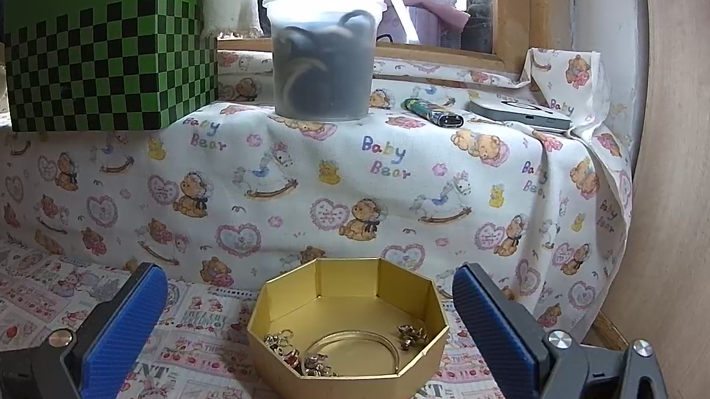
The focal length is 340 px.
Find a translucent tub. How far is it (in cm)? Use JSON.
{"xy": [325, 48], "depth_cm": 23.1}
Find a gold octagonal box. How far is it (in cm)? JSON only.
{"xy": [348, 382], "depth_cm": 14.4}
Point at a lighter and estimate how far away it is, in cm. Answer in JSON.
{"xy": [433, 113], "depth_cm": 25.6}
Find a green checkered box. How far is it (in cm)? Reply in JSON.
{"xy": [105, 53], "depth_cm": 19.9}
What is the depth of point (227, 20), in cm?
25.5
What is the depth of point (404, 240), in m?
0.258
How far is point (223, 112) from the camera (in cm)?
26.3
